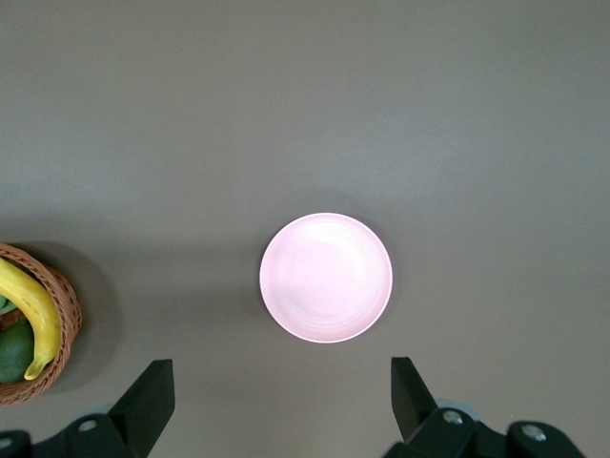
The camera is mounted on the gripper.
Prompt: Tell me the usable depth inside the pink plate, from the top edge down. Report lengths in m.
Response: 0.016

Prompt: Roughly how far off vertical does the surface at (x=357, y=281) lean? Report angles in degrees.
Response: 87

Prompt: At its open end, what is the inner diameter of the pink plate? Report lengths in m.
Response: 0.180

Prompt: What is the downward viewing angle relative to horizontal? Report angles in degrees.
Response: 85

